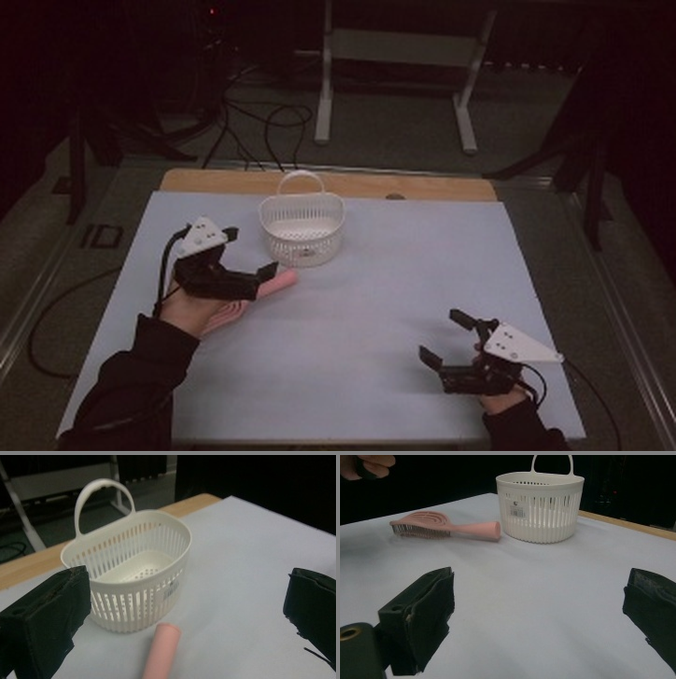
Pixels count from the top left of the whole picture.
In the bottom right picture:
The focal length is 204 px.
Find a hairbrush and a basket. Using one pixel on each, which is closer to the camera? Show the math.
Hairbrush: pixel (444, 527), depth ≈ 37.8 cm
Basket: pixel (540, 499), depth ≈ 31.5 cm
Depths: 31.5 < 37.8
Closer: basket
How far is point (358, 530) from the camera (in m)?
0.446
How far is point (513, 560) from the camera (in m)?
0.318
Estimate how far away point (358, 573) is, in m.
0.300
